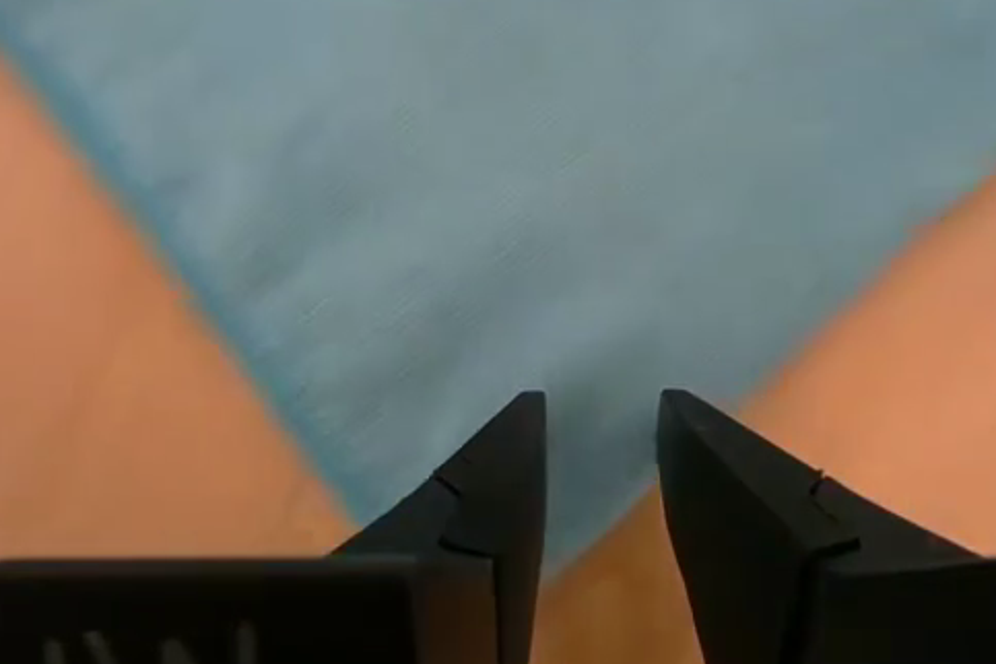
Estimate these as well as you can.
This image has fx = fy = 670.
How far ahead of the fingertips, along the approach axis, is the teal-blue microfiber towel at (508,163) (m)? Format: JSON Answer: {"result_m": 0.043}
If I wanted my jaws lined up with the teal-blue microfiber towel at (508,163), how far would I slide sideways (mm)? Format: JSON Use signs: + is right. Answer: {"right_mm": -16}
